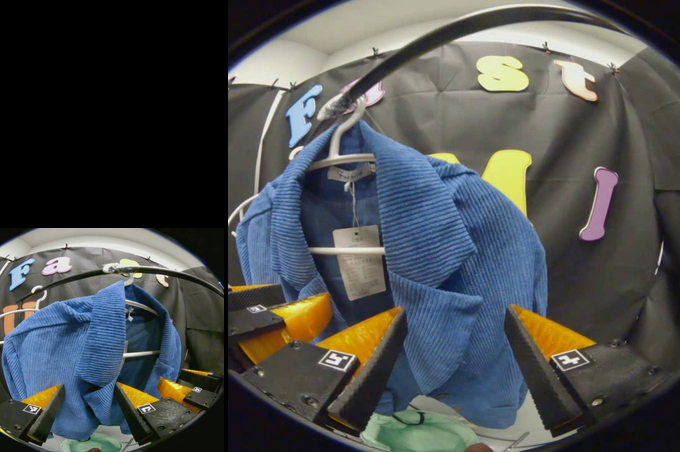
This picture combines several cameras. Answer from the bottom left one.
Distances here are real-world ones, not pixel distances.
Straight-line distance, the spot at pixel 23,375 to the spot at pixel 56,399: 5.9 centimetres.
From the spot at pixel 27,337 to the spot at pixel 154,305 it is 18.7 centimetres.
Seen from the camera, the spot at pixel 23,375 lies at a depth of 8.2 centimetres.
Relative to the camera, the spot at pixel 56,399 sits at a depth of 8.0 centimetres.
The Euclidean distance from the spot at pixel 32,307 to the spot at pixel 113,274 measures 56.2 centimetres.
